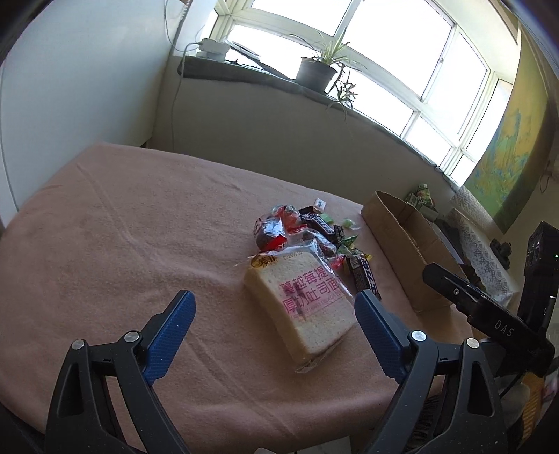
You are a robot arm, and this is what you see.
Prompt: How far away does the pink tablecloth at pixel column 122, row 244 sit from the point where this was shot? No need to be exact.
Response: 19 centimeters

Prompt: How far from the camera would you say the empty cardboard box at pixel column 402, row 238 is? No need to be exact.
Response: 31 centimeters

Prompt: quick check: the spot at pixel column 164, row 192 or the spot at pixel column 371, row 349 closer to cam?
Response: the spot at pixel column 371, row 349

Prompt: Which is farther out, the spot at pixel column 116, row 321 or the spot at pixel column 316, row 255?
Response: the spot at pixel column 316, row 255

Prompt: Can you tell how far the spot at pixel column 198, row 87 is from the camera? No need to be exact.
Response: 57 centimeters

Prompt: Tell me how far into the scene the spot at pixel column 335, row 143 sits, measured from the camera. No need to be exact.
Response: 76 centimeters

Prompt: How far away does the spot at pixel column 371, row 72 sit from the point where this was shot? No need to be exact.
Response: 112 centimeters

